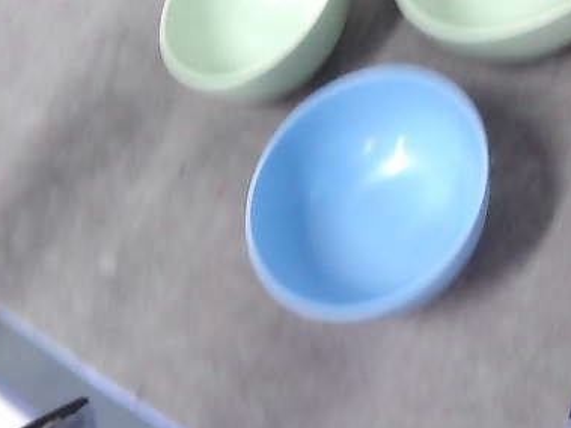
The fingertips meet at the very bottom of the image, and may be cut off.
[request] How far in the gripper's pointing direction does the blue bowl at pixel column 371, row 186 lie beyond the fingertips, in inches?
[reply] 11 inches
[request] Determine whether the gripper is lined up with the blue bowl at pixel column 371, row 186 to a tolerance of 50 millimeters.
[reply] yes
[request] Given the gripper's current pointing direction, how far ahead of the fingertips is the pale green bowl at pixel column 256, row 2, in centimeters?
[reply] 41 centimeters
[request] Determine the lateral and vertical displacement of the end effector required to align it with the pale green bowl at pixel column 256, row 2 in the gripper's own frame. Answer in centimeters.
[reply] 5 centimeters to the left, 9 centimeters up
